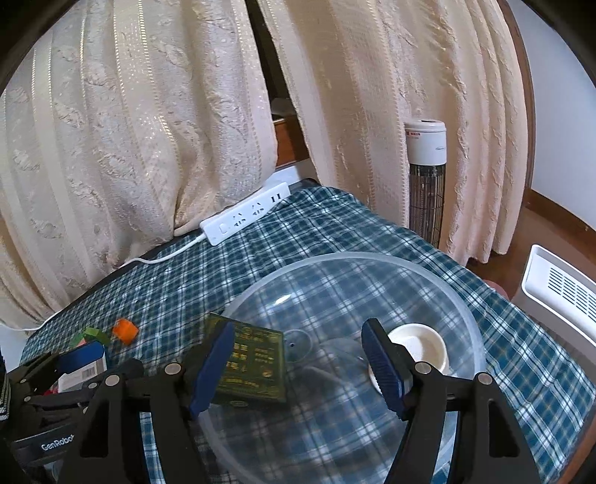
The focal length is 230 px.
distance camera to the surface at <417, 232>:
55.3cm
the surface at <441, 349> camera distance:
13.4cm
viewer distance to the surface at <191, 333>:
24.2cm
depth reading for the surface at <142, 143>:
29.8cm
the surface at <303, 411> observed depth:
15.2cm
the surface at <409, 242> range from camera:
26.6cm
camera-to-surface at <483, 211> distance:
79.9cm
